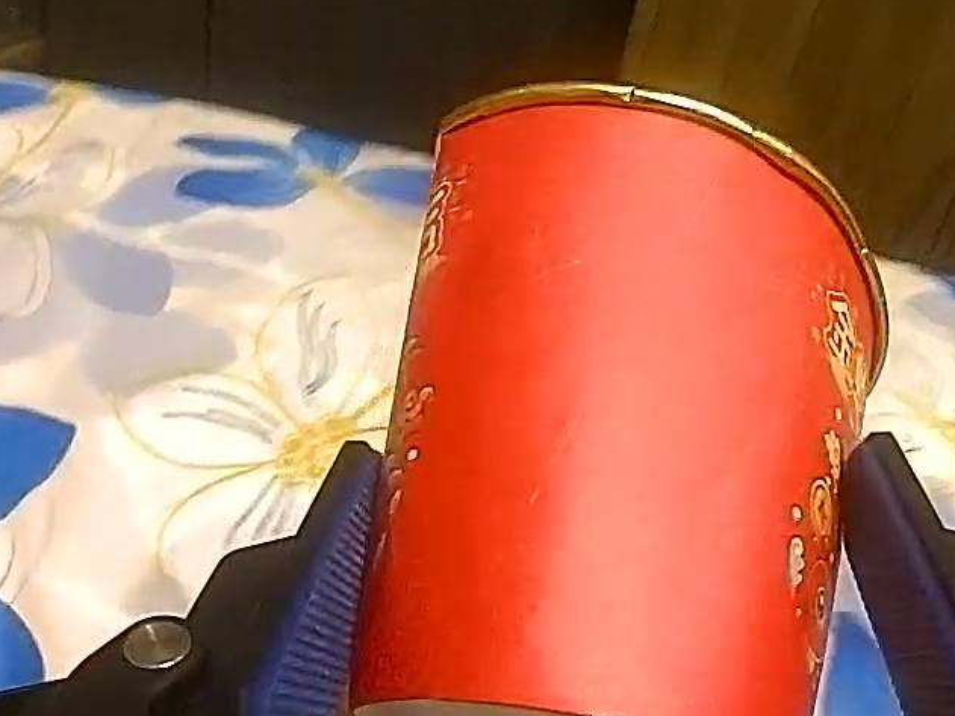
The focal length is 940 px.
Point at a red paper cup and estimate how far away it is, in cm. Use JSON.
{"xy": [643, 332], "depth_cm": 10.6}
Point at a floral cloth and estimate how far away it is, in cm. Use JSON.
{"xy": [80, 339], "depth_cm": 20.5}
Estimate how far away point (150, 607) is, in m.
0.156
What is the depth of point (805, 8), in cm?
74.1
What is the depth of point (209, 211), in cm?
26.4
